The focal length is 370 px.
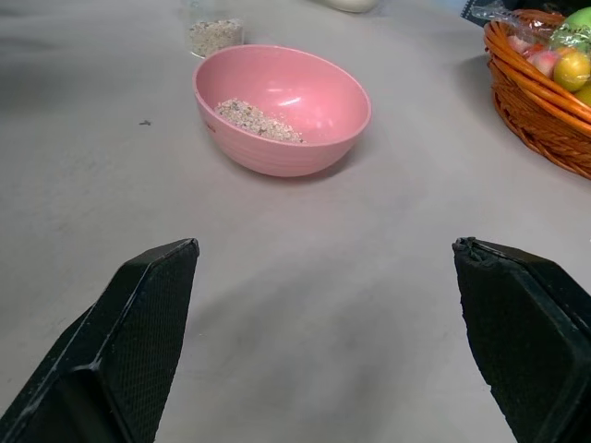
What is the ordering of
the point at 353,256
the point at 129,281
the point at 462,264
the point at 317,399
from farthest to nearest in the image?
the point at 353,256, the point at 317,399, the point at 462,264, the point at 129,281

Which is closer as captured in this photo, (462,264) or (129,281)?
(129,281)

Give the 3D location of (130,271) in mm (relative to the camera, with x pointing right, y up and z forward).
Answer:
(-32, -10, 74)

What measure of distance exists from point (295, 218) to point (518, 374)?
0.184m

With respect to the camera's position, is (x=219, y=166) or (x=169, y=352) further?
(x=219, y=166)

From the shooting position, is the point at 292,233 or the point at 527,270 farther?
the point at 292,233

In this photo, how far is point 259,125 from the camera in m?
0.299

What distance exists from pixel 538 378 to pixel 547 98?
1.066ft

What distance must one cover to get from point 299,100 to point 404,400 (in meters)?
0.235

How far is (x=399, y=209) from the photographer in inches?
10.67

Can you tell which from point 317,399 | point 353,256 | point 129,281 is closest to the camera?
point 129,281

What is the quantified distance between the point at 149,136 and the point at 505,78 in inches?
12.89

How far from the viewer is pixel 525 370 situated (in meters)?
0.068

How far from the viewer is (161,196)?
0.240 meters

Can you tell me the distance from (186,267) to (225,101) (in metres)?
0.226

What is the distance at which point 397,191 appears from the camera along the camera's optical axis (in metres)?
0.284

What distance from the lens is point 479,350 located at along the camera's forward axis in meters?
0.086

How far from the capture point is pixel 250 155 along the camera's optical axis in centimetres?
24.0

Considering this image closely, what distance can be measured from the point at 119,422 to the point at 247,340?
0.125m

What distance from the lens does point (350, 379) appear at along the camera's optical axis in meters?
0.177

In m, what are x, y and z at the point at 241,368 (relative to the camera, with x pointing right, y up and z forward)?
(-0.023, -0.069, 0.170)

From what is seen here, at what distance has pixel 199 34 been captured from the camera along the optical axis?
35.2 cm

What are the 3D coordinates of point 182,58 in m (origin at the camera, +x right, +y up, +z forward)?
(-0.109, 0.163, 0.364)
